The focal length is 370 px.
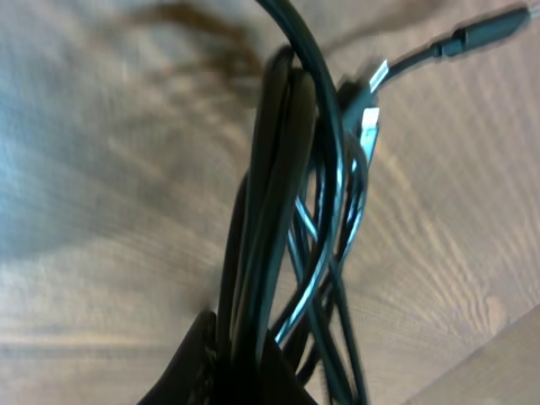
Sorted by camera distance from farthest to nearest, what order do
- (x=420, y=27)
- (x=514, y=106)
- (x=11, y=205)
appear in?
(x=514, y=106), (x=420, y=27), (x=11, y=205)

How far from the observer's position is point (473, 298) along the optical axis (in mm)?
451

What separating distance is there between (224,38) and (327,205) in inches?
2.48

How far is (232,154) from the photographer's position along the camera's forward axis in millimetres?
146

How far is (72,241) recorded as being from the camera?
0.445 ft

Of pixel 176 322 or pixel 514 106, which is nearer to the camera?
pixel 176 322

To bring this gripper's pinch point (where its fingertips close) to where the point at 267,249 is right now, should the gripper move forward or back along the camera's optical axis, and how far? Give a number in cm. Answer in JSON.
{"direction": "back", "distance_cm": 2.1}

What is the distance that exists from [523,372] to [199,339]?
2.455 ft

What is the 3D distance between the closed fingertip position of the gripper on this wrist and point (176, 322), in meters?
0.120

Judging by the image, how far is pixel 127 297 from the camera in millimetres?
170

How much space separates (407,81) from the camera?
167 millimetres

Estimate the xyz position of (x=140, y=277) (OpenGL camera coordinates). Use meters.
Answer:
(-0.061, -0.035, -0.166)

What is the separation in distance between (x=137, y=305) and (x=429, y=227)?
0.206 meters

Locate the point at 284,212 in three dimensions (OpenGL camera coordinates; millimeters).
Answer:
(3, -2, -75)

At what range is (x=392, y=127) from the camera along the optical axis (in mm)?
182

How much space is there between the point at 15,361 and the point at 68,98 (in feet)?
0.446

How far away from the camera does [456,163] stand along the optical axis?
232 millimetres

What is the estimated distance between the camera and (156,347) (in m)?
0.209

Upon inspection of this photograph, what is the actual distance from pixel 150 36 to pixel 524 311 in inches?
28.82

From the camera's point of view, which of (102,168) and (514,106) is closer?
(102,168)

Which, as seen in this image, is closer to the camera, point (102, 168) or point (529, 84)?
point (102, 168)

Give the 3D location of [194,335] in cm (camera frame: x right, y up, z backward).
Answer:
(-1.6, -2.8, -7.6)

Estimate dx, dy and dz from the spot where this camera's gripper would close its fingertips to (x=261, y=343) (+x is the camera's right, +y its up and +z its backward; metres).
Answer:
(0.008, 0.006, 0.022)

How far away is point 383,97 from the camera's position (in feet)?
0.545

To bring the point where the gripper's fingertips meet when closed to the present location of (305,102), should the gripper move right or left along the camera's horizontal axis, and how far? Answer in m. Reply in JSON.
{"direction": "right", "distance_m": 0.018}

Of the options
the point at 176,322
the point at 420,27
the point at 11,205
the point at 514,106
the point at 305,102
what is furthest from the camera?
the point at 514,106
